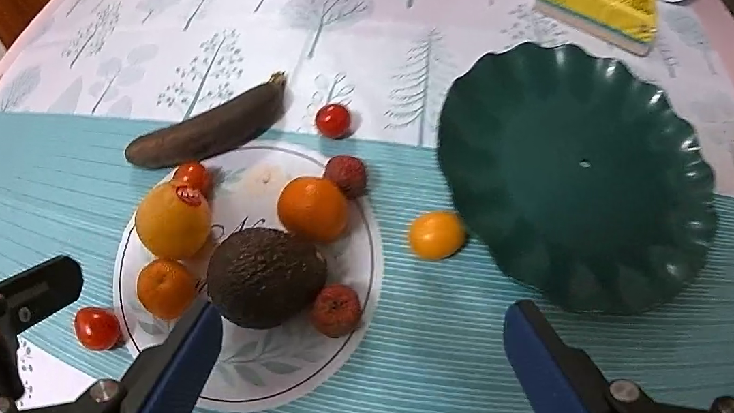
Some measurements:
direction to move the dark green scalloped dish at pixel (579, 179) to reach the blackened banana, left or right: left
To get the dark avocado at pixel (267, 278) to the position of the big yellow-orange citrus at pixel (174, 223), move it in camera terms 7.0 centimeters left, 2.5 centimeters up and 3.2 centimeters forward.
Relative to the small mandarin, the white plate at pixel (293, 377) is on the left in the image.
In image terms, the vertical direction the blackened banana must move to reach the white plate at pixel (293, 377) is down.
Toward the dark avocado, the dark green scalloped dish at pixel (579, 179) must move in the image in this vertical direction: down.
